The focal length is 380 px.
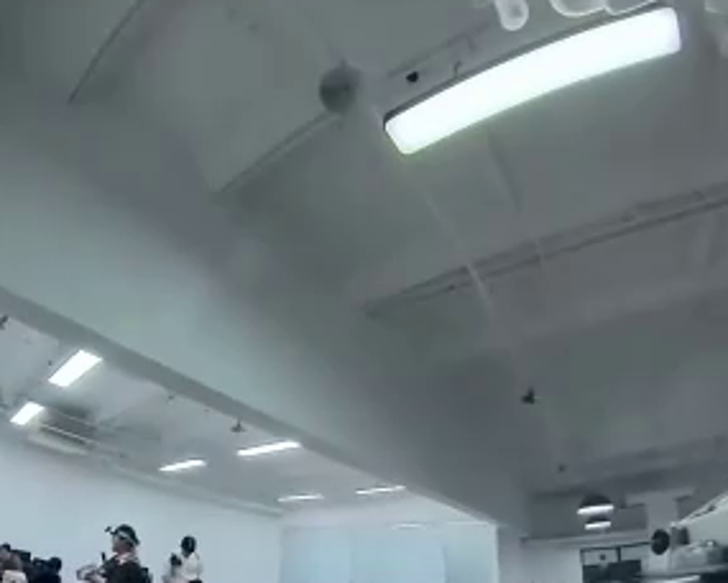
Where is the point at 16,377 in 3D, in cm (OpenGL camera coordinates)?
(-457.6, -81.2, -390.3)

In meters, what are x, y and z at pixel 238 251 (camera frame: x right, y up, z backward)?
(-0.753, 0.263, -2.355)

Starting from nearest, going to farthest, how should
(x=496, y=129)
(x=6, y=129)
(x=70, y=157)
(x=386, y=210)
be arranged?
(x=6, y=129), (x=70, y=157), (x=496, y=129), (x=386, y=210)

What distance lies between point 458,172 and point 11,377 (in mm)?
5660

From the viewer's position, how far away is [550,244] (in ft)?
9.593

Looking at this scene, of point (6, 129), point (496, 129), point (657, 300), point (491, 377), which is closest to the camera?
point (6, 129)

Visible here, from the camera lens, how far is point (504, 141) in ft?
7.900

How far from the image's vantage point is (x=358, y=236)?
2.897 m

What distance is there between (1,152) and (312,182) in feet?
5.629

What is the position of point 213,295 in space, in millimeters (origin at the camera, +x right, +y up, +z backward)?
(-814, 5, -2049)

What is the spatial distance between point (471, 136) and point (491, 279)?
1.238m

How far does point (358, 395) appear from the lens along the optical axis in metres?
2.912

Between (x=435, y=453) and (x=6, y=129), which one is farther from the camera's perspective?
(x=435, y=453)

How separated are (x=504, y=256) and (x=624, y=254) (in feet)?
3.248

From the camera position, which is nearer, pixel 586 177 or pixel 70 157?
pixel 70 157

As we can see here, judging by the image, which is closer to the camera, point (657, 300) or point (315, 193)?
point (315, 193)

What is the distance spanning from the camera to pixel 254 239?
2520 millimetres

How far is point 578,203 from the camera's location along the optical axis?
267.5 cm

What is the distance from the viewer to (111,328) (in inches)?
57.62

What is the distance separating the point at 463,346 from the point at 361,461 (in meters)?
1.687

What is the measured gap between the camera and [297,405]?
2.288 meters

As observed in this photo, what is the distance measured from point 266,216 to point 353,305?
1031mm

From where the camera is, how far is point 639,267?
2.999m
